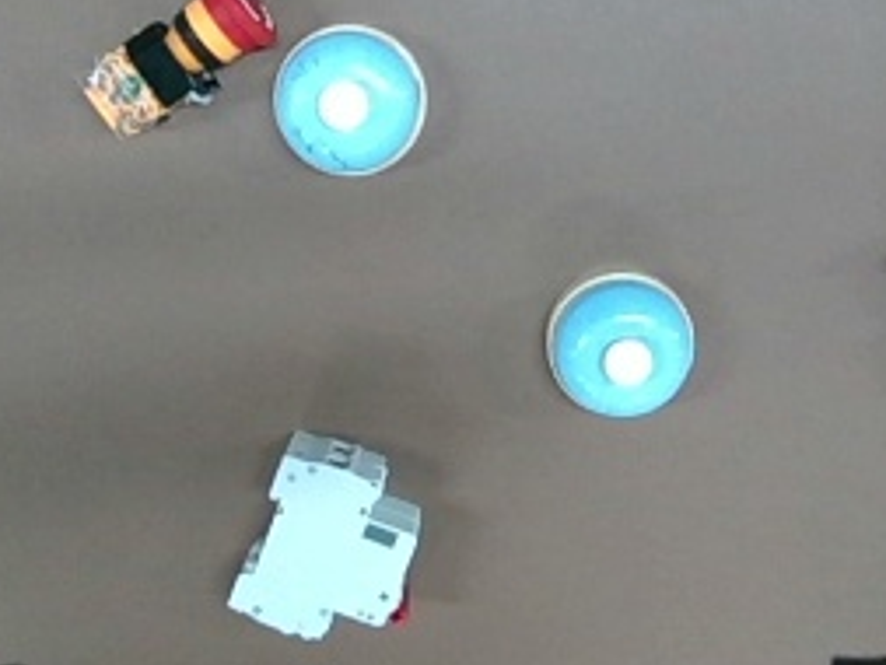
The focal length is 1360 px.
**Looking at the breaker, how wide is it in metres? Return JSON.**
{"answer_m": 0.062}

